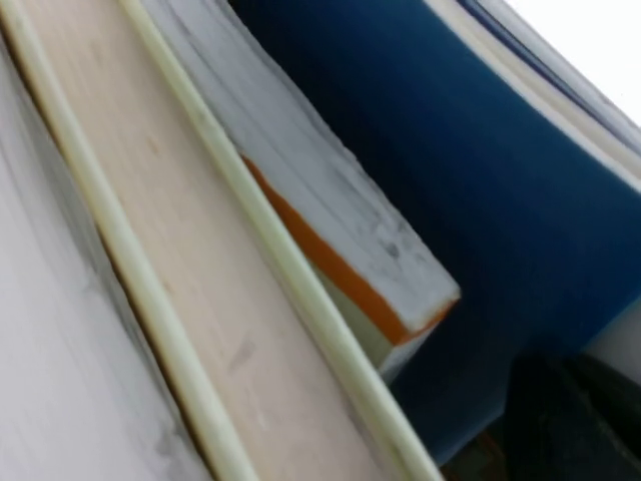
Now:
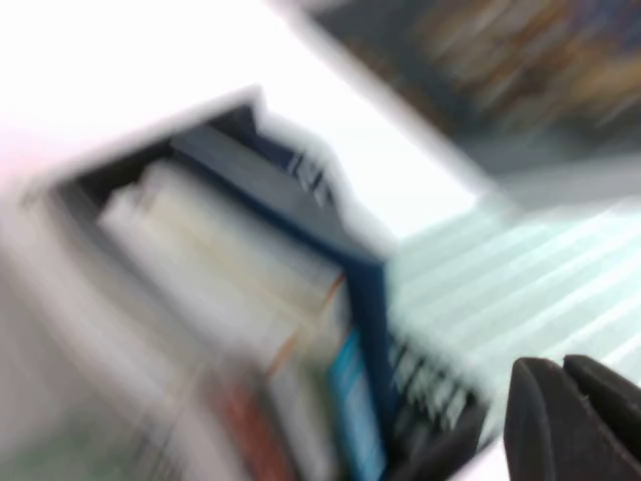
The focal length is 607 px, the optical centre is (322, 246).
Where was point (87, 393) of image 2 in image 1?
out of view
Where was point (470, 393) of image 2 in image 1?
out of view
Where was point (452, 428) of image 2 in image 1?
out of view
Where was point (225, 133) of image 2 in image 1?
out of view
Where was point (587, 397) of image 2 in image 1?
on the gripper
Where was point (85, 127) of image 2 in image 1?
out of view
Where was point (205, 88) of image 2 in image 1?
out of view
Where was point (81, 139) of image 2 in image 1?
out of view
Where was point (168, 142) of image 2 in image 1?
out of view
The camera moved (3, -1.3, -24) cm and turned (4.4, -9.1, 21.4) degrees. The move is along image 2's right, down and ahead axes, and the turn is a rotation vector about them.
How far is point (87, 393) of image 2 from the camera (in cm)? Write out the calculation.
Same point in image 1: out of view, so can't triangulate
Depth by eye ≈ 62.3 cm
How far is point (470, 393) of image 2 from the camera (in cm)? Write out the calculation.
Same point in image 1: out of view, so can't triangulate
Depth by eye ≈ 49.7 cm
